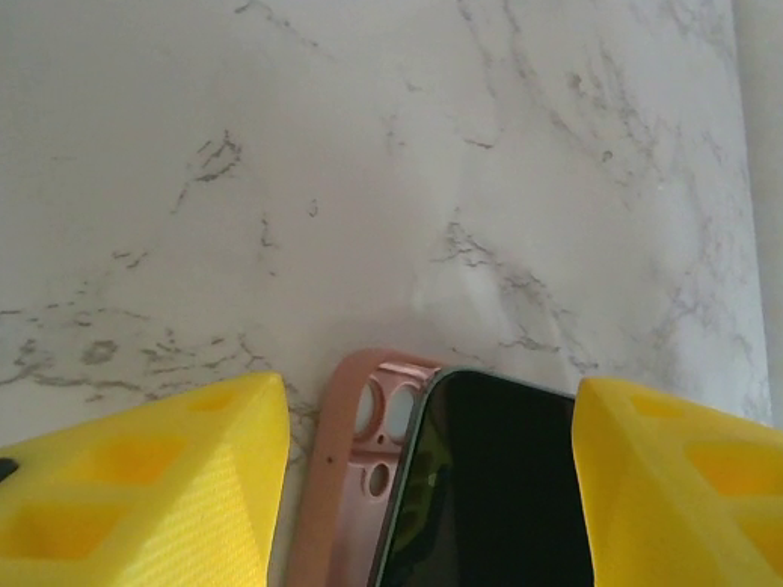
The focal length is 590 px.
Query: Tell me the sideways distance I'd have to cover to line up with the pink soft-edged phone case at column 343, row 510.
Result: 20 millimeters left
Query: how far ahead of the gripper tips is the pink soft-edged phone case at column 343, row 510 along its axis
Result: 13 millimeters
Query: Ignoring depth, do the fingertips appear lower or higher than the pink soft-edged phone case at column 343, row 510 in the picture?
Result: higher
